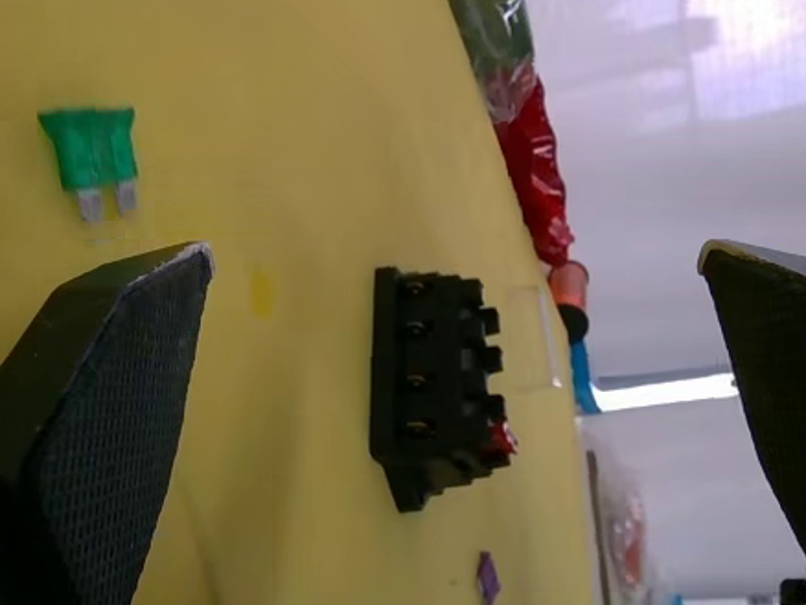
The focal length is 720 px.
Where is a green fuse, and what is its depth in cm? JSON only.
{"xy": [92, 153], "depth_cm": 11.9}
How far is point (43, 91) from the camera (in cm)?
11.3
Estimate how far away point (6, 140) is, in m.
0.104
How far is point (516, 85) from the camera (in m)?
0.496
